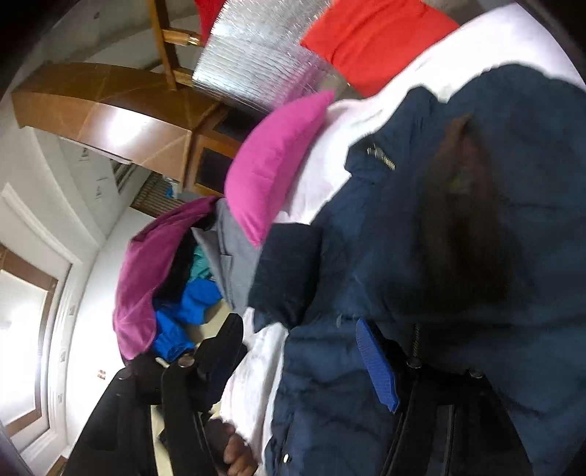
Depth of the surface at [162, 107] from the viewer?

about 69.5 cm

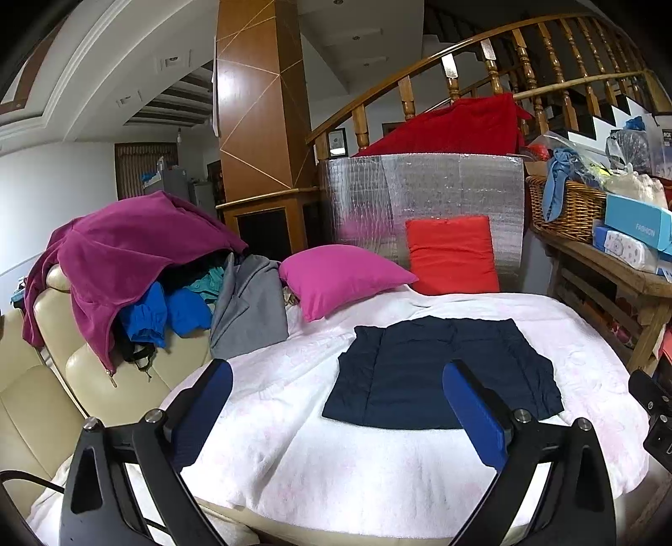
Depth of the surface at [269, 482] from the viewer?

about 34.3 cm

